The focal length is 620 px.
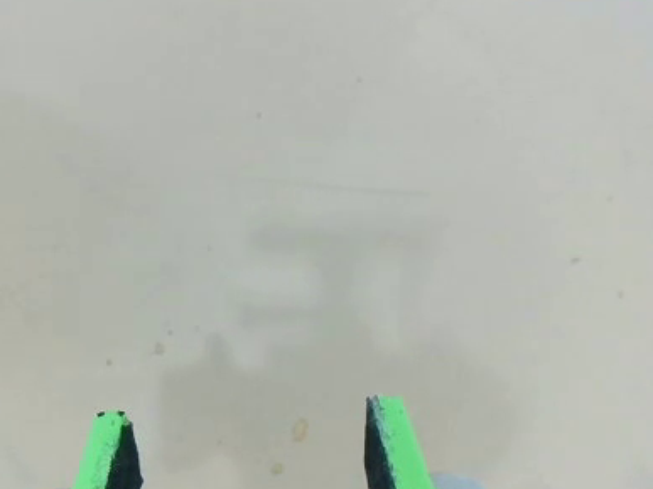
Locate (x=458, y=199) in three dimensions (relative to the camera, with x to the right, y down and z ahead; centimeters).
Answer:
(6.4, -2.2, 29.4)

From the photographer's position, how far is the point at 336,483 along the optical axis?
10.94 inches

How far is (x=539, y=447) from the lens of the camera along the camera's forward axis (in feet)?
0.902

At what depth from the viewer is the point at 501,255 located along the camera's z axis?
0.290 m

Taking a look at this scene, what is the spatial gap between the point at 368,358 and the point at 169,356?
0.093m

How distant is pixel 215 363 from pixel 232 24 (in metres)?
0.160

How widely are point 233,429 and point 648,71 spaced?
11.41 inches

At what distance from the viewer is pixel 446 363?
0.931ft

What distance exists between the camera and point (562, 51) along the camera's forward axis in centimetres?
30.3

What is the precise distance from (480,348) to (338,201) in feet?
0.315

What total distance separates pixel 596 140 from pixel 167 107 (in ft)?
0.699

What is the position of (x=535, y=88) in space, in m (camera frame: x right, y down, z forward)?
(0.109, -0.081, 0.301)

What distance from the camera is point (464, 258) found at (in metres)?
0.290

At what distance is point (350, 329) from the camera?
0.943 ft

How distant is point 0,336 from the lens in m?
0.255

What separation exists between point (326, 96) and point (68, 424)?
20.0cm

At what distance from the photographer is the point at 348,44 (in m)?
0.285

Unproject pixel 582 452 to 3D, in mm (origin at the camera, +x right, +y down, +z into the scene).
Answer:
(129, 98, 273)
